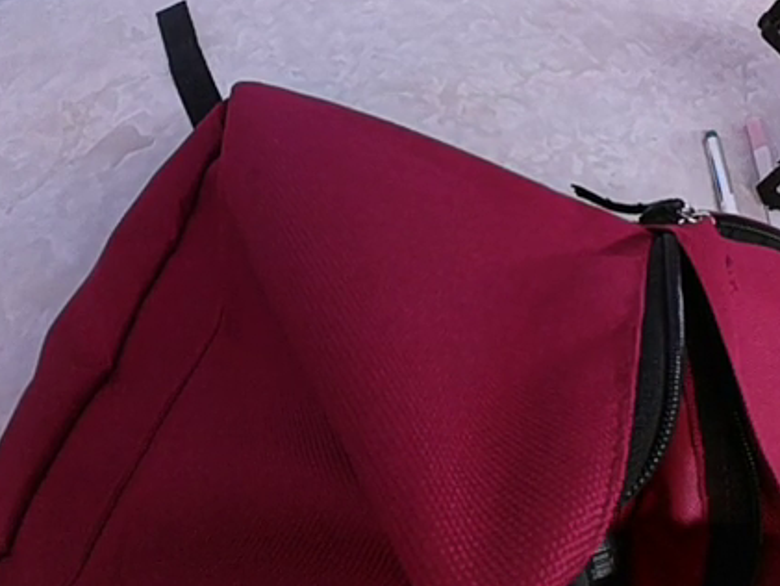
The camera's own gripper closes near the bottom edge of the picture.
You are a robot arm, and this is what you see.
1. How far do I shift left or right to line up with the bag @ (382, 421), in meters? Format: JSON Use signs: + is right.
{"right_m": -0.012}
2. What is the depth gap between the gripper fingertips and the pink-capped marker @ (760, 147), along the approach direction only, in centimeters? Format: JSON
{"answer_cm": 37.7}
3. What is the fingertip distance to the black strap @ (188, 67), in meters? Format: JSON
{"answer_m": 0.390}
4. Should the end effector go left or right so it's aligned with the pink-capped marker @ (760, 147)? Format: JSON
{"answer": "right"}
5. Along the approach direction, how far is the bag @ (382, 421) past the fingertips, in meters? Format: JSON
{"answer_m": 0.018}
